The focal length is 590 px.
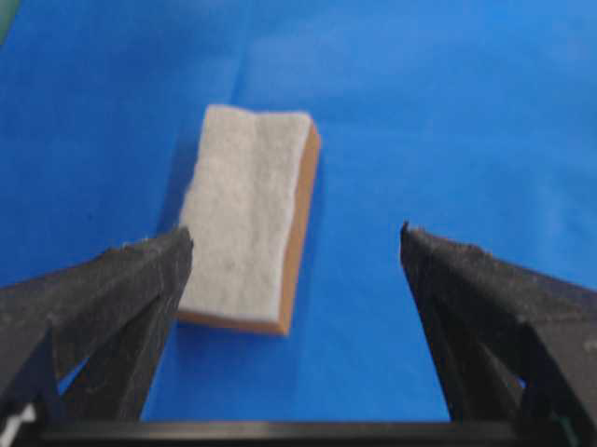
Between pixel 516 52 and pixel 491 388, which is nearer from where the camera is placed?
pixel 491 388

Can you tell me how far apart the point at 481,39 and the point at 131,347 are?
0.27 meters

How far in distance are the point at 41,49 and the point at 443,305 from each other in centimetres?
31.4

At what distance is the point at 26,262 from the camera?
30.6 cm

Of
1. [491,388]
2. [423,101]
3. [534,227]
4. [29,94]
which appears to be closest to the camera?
[491,388]

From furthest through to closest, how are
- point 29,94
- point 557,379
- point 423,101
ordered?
1. point 29,94
2. point 423,101
3. point 557,379

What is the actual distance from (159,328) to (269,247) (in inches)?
4.23

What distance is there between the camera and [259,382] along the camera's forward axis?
0.27 metres

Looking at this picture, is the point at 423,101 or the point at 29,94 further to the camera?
the point at 29,94

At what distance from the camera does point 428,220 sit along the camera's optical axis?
0.28m

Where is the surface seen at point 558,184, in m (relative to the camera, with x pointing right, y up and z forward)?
(0.128, 0.016, 0.281)

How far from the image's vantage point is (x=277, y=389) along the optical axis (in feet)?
0.86

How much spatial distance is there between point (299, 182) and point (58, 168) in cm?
14.4

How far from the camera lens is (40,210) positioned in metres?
0.32

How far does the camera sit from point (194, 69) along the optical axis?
0.34 metres

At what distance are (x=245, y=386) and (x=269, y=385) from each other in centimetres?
1.1

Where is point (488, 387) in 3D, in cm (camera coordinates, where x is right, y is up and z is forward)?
(4.2, -3.6, 12.6)

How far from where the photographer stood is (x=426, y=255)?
142 mm

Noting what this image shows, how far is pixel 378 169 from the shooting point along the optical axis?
0.982ft

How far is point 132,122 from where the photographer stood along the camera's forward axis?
330 millimetres

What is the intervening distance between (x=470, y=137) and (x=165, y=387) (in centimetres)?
19.2

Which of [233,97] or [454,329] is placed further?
[233,97]

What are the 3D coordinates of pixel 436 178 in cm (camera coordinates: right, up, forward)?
(7.3, 2.0, 29.3)
